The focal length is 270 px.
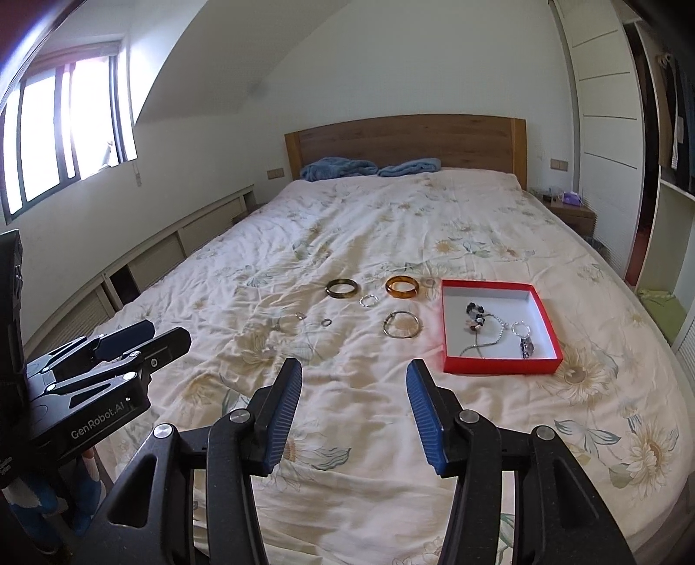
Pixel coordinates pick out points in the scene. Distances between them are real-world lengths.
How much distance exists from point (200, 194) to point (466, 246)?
1.83 meters

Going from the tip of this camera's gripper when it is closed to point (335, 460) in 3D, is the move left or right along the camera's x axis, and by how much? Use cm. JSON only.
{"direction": "left", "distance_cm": 2.3}

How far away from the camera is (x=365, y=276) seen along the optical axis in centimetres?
66.6

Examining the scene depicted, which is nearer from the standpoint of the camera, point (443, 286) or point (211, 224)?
point (443, 286)

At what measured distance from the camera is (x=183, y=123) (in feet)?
4.31

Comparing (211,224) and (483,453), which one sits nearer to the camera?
(483,453)

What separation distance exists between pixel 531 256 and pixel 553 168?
5.328ft

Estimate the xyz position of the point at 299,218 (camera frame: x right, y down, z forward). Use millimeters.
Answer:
(-254, -361, 1198)

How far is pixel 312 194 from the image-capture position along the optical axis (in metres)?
1.55

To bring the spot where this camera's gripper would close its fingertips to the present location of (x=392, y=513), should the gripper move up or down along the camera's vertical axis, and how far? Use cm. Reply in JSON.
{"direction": "down", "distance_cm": 20.1}

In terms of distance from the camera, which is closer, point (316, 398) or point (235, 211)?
point (316, 398)

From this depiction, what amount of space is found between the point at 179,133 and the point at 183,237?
766mm

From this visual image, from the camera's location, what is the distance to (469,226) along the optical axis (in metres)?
0.87

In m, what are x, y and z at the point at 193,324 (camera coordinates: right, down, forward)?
(-0.397, 0.069, 0.578)

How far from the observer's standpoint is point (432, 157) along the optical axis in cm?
169.1

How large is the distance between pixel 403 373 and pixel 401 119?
6.089 feet

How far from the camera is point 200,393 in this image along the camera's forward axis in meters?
0.36

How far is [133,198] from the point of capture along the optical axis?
3.613ft

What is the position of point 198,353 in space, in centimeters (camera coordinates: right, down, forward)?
(-32.6, 12.0, 48.7)

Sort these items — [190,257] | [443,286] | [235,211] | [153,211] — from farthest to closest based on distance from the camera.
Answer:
[235,211]
[153,211]
[190,257]
[443,286]

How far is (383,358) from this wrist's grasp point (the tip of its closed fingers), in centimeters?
31.8

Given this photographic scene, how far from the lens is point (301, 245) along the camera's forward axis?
0.87 metres

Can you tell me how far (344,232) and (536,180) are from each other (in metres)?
1.72

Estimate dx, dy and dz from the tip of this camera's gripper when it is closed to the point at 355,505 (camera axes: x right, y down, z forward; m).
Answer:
(0.000, 0.200, 0.107)

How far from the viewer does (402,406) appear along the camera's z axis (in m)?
0.35

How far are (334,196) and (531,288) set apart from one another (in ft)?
3.99

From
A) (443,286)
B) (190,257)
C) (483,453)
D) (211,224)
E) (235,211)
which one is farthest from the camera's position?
(235,211)
